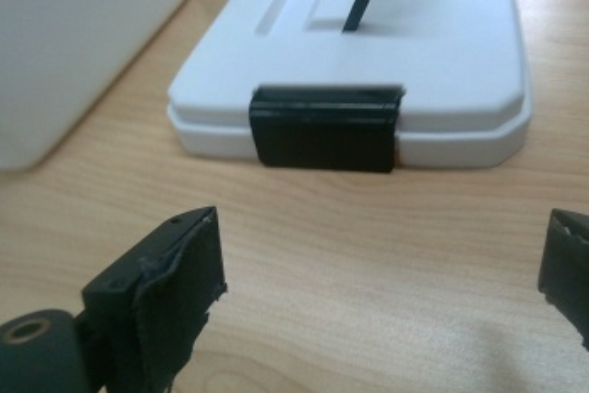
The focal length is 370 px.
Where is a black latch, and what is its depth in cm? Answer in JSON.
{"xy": [325, 127], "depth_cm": 16.5}
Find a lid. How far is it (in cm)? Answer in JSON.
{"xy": [430, 77], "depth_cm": 16.6}
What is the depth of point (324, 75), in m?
0.177
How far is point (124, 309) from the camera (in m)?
0.060
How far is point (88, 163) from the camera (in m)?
0.204
